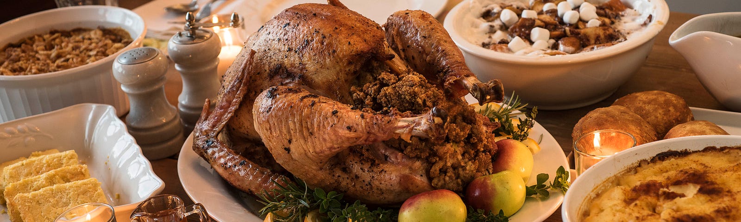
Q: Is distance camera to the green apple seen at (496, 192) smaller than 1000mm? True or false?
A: True.
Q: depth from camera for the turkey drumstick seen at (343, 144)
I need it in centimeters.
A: 69.7
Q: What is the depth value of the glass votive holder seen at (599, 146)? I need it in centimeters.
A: 76.8
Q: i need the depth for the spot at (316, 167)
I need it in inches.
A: 29.5
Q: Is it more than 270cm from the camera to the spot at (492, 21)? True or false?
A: False.
